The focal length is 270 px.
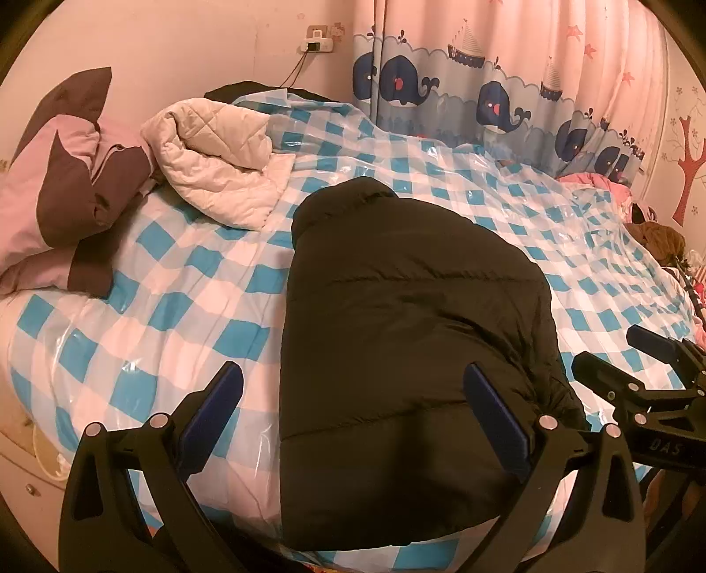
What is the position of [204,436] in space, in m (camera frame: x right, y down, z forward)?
(-0.048, 0.049, 0.070)

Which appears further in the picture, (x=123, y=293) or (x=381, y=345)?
(x=123, y=293)

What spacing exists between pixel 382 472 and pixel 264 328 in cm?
23.4

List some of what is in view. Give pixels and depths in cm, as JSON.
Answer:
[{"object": "blue-and-white checked bedcover", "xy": [185, 291], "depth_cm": 30.8}]

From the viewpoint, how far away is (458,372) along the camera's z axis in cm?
15.1

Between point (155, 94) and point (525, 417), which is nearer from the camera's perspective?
point (525, 417)

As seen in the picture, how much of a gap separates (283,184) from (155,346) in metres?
0.460

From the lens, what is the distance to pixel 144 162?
1.056 ft

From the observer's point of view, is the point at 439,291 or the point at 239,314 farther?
the point at 239,314

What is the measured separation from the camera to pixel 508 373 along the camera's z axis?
0.511ft

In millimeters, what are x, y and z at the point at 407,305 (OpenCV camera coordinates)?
(40, 13, 186)

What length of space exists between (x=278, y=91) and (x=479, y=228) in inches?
28.15

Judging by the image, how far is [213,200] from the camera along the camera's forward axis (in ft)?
1.396

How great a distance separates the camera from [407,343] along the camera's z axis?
0.549 ft

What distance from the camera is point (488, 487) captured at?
10.6cm

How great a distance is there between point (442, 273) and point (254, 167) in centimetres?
50.2

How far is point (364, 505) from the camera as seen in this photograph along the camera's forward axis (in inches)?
4.41

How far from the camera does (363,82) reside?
82.6 centimetres
